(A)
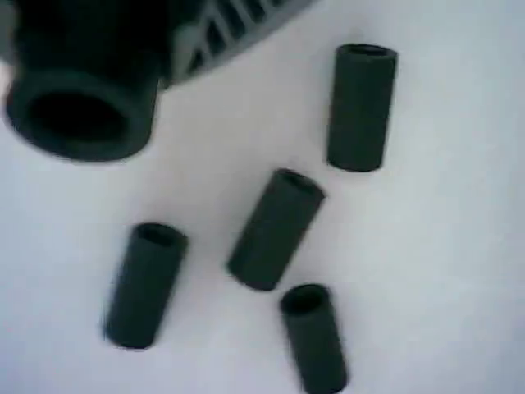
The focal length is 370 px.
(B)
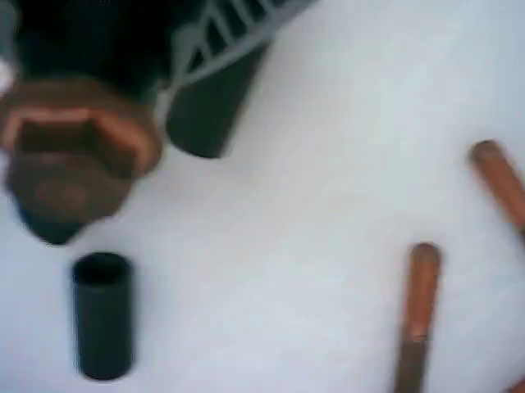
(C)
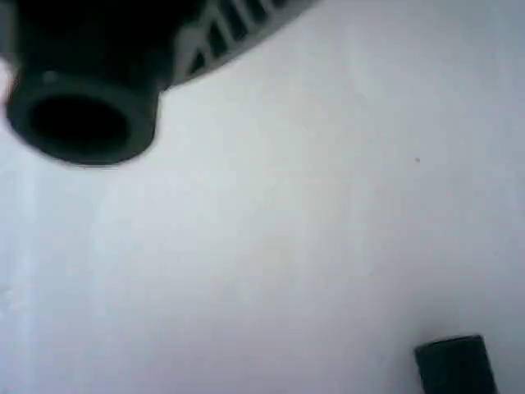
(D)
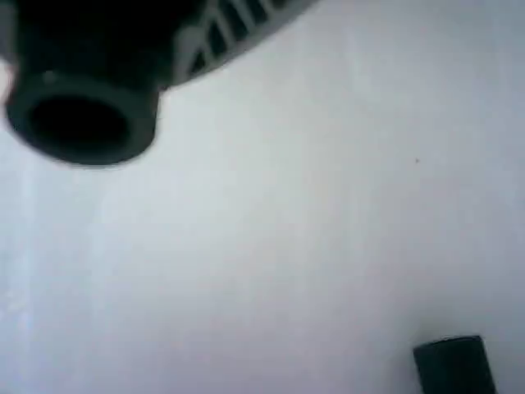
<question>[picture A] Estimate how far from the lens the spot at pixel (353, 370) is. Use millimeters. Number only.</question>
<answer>200</answer>
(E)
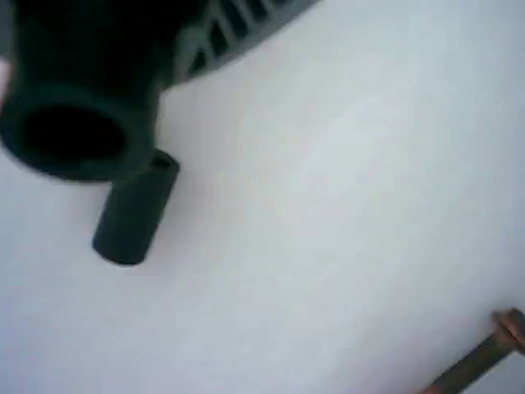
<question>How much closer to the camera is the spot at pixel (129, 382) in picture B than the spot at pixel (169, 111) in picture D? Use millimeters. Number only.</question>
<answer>35</answer>
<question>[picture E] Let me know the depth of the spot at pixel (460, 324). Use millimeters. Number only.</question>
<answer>225</answer>
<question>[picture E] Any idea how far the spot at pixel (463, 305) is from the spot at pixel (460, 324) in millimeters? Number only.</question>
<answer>12</answer>
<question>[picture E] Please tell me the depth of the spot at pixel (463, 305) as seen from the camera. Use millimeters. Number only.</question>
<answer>231</answer>
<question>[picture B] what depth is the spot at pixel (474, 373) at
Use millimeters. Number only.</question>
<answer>190</answer>
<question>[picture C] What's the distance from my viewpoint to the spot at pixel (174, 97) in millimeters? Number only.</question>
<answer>218</answer>
